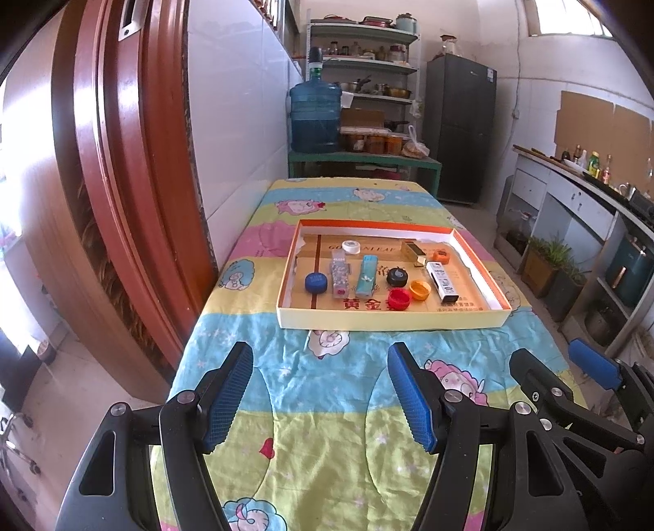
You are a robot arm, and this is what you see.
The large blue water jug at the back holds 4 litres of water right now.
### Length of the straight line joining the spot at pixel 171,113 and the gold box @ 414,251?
The actual distance between the spot at pixel 171,113 and the gold box @ 414,251 is close to 39.5 cm.

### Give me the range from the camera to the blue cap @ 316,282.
The blue cap @ 316,282 appears at a camera distance of 32.8 cm.

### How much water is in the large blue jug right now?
The large blue jug holds 4 litres of water right now.

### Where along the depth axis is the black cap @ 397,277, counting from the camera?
The estimated depth of the black cap @ 397,277 from the camera is 33.9 cm.

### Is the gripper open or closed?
It is open.

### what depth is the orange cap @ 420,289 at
The camera depth at the orange cap @ 420,289 is 33.3 cm.

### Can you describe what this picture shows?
A shallow cardboard tray holding bottle caps and other small items sits on a colourful cartoon-print cloth between black and blue gripper fingers, with a kitchen area behind it.

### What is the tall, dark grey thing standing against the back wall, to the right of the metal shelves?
It is a refrigerator.

